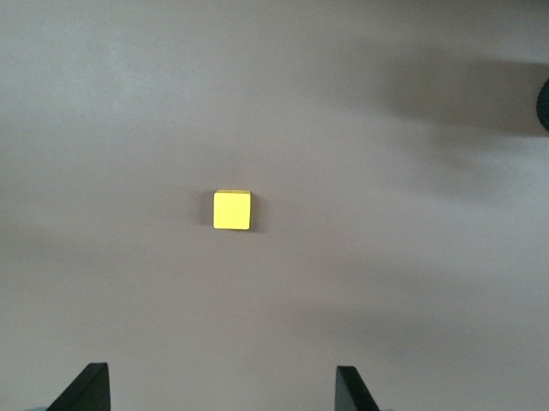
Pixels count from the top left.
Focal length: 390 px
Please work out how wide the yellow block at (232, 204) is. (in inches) ~2.0 inches
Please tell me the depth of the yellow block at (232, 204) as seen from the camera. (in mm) ~528 millimeters
